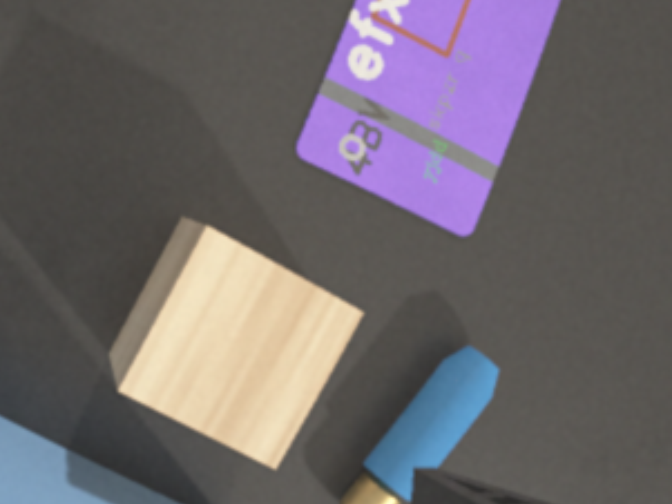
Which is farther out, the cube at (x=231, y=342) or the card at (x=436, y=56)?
the card
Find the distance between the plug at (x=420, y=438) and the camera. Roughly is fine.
about 23 cm
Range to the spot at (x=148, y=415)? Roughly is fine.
about 23 cm
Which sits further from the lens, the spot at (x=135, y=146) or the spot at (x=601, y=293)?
the spot at (x=601, y=293)
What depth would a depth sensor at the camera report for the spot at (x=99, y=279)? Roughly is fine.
about 22 cm
